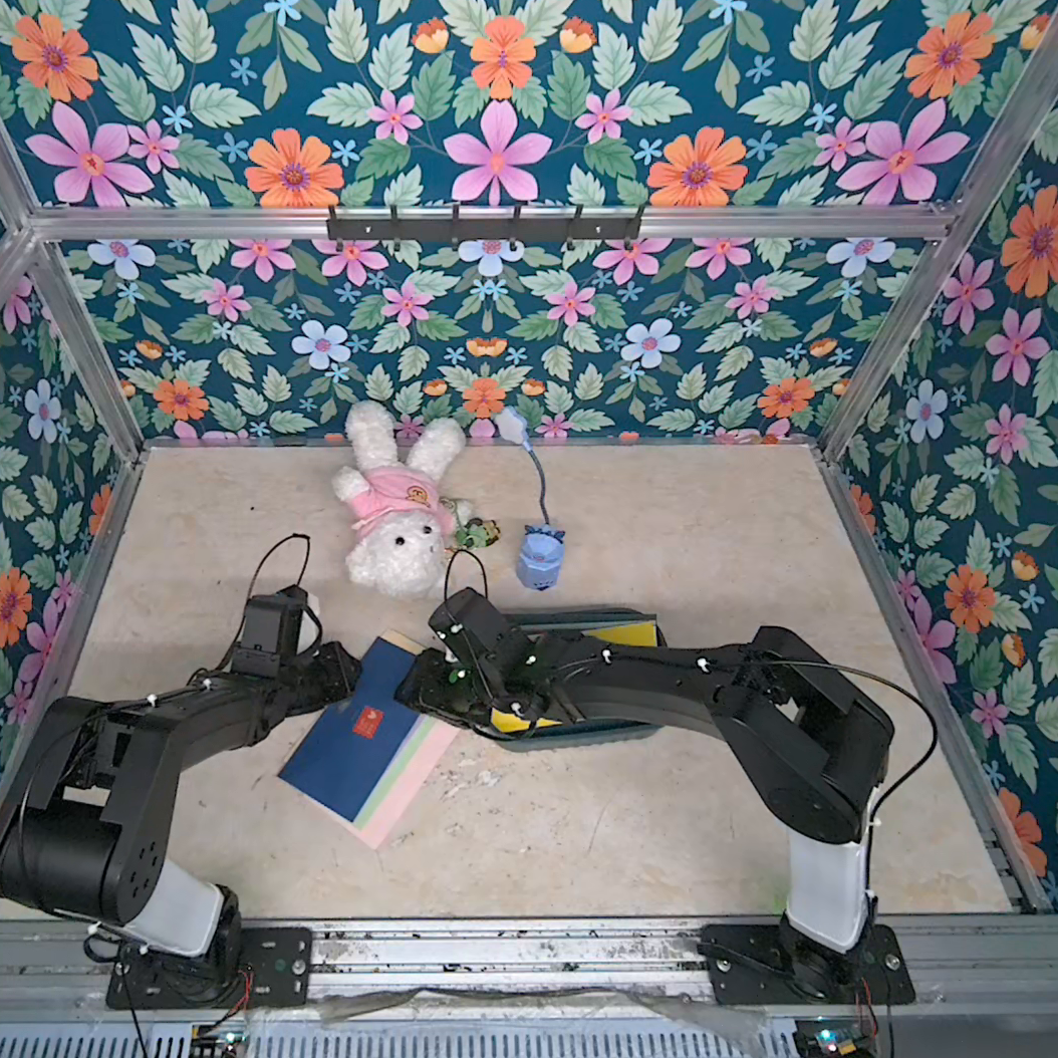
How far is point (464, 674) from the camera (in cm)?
78.5
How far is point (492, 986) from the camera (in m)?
0.75
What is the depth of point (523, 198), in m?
0.94
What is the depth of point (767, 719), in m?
0.50
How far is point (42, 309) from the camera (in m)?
1.02
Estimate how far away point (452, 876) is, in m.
0.81
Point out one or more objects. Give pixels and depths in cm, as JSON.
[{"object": "white plush bunny toy", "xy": [402, 522], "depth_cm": 99.0}, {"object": "dark teal storage box", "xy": [575, 623], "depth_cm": 92.2}, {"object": "blue cat desk lamp", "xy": [541, 552], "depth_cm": 98.6}, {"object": "small green flower toy", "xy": [482, 534], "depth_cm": 108.4}, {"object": "pink envelope", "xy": [438, 741], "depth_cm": 90.5}]
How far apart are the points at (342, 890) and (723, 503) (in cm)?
77.9
